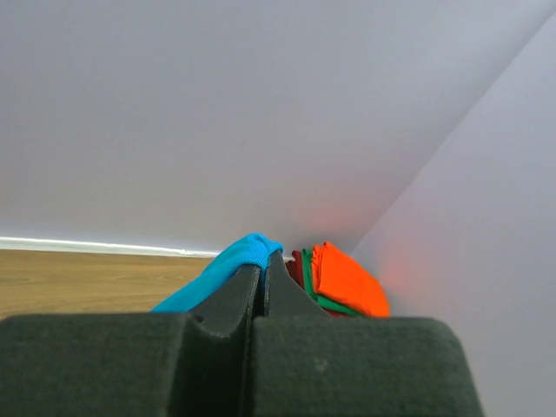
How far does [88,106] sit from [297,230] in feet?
1.961

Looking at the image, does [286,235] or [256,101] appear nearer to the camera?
[256,101]

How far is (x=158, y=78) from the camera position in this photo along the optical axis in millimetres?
562

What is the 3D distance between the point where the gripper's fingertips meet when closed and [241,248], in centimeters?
1.5

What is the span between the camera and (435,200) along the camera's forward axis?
0.922 metres

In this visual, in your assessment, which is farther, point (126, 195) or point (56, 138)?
point (126, 195)

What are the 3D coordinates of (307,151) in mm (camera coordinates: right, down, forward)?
(64, -140, 783)

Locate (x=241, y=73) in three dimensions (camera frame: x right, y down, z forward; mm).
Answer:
(-68, -248, 604)

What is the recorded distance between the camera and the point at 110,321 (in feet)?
0.108

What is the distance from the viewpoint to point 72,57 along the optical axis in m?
0.501

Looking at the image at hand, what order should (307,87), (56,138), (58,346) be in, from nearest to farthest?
(58,346)
(56,138)
(307,87)

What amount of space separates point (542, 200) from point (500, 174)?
108mm

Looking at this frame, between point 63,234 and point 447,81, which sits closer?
point 63,234

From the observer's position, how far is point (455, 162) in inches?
34.98

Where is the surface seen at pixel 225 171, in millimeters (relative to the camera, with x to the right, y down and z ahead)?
(-119, -89, 742)

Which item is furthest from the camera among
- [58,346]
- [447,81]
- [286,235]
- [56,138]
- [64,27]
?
[286,235]

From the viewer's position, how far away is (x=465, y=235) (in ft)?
2.761

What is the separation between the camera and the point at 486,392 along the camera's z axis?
2.461 feet

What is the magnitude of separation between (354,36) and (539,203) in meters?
0.525

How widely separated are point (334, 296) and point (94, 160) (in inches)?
24.03

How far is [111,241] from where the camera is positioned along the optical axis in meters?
0.767

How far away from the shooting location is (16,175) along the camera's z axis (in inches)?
23.29

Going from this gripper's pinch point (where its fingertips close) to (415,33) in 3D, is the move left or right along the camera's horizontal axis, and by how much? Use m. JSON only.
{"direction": "right", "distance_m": 0.275}

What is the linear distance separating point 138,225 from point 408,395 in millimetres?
803

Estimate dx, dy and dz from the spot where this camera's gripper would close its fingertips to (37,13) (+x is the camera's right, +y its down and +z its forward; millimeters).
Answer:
(-320, -287, 304)

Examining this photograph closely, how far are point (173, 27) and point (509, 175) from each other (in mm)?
764

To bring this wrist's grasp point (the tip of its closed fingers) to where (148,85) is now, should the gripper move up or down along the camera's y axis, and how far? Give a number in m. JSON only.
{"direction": "up", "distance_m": 0.231}
